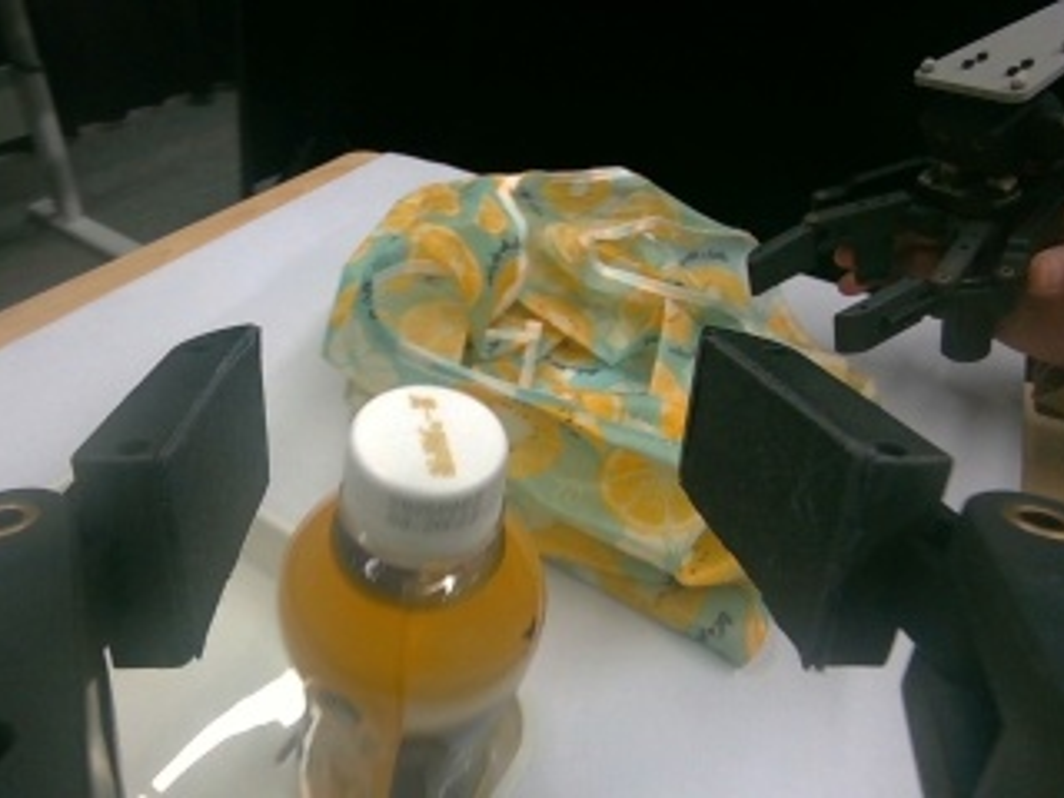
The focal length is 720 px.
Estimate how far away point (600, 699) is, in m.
0.27
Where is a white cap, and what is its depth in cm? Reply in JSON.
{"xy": [430, 450], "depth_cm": 12.9}
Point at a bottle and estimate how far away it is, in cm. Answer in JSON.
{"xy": [410, 573], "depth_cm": 13.4}
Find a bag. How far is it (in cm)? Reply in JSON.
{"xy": [483, 277], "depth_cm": 34.6}
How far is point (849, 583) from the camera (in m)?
0.08
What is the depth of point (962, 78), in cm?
32.5
